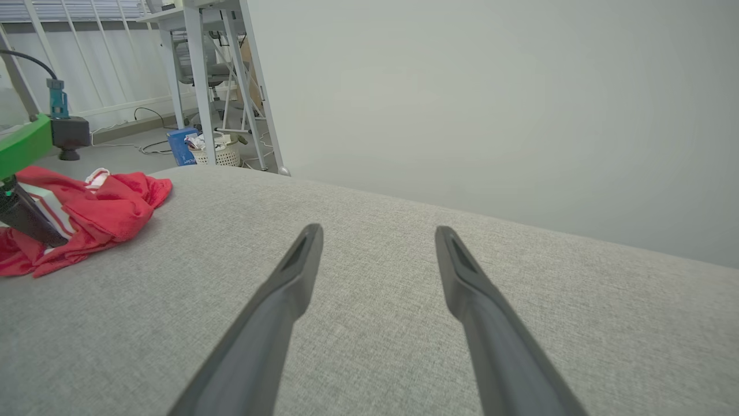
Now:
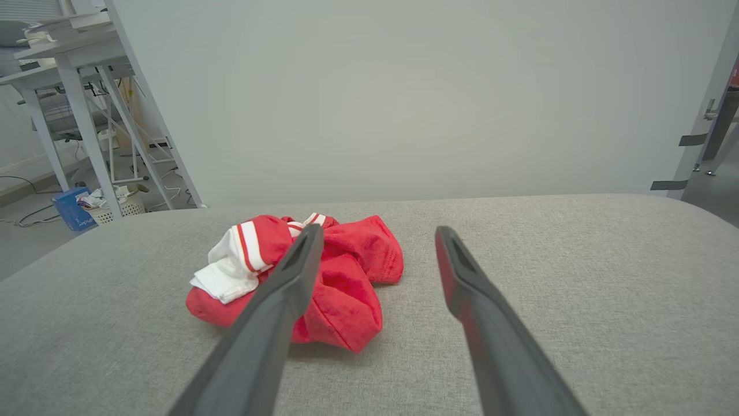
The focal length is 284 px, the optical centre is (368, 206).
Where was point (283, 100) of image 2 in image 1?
[396, 55]
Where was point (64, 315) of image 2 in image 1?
[56, 281]
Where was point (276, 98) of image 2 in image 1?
[387, 52]
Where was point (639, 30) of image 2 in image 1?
out of view
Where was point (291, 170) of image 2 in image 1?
[385, 150]
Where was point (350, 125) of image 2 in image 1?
[480, 101]
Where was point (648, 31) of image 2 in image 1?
out of view
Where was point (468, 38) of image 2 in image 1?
out of view
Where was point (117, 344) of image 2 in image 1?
[66, 367]
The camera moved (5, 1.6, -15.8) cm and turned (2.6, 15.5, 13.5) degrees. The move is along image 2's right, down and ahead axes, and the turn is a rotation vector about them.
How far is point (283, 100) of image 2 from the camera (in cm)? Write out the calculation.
In image 1: (396, 55)
Lens distortion: small
Corrected for the turn = (396, 55) rotated by (-2.6, -15.5, -13.5) degrees = (285, 74)
Shift in y = 74 - 100 = -26 px
Pixels from centre = 74 - 206 = -132 px
Depth = (focal length * move down - pixels from centre * move ahead) / shift = (284 * 1.6 - (-132) * (-15.8)) / (-26) = (454.4 - 2085.6) / (-26) = -1631.2 / (-26) = 62.7 cm
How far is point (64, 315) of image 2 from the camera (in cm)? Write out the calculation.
In image 1: (56, 281)
Lens distortion: too large to triangulate
Depth: about 30.8 cm
